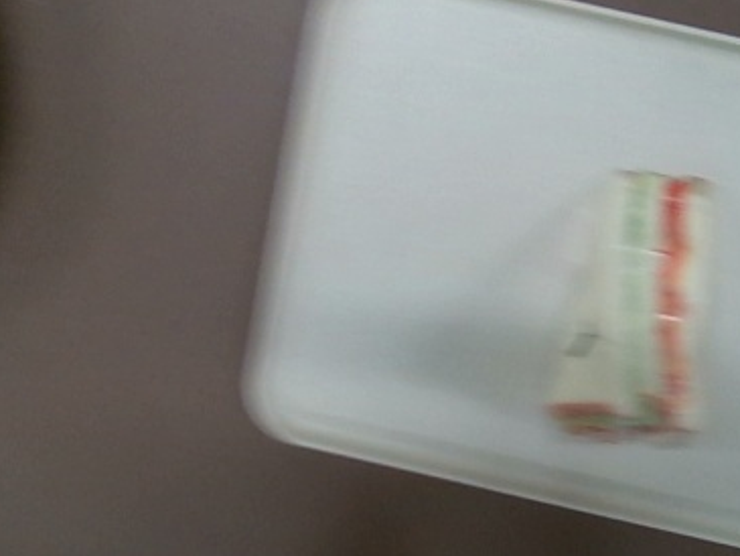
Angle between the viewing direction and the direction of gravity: 13 deg
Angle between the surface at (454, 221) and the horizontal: 0 deg
